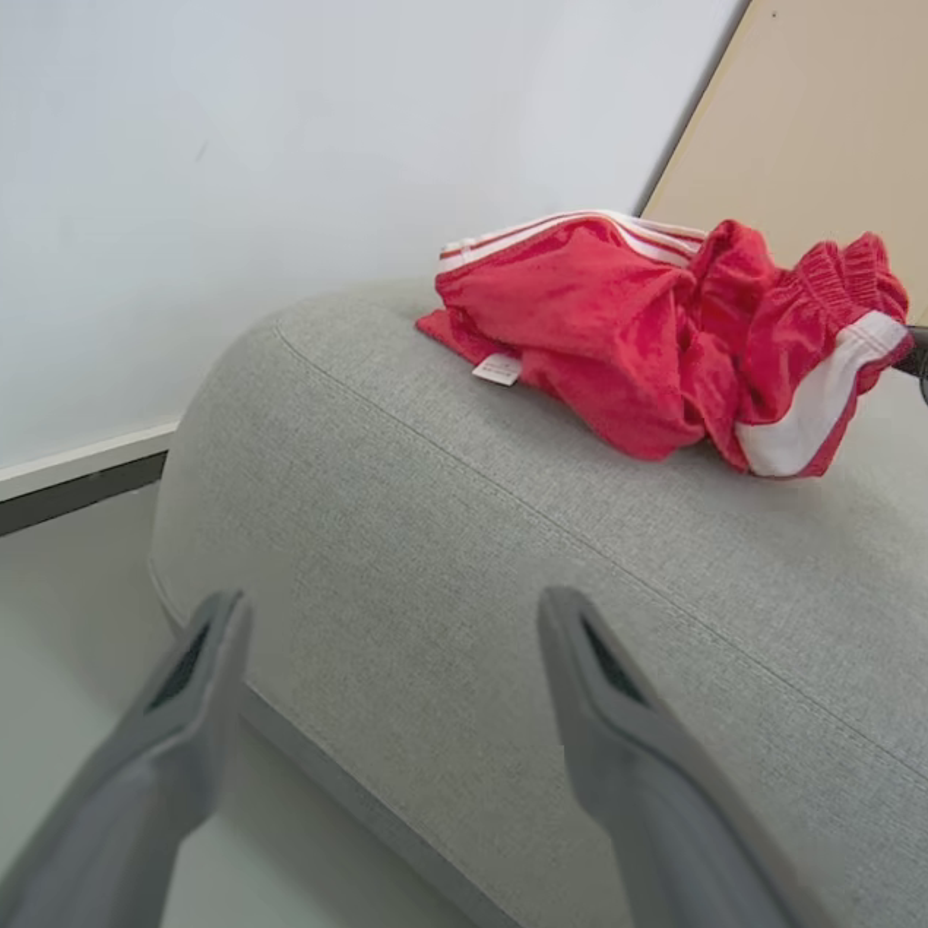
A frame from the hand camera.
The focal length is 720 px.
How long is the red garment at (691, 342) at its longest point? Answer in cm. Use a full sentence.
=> The longest side of the red garment at (691, 342) is approximately 24.7 cm.
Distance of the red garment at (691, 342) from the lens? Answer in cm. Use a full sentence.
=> The camera is separated from the red garment at (691, 342) by 36.5 cm.
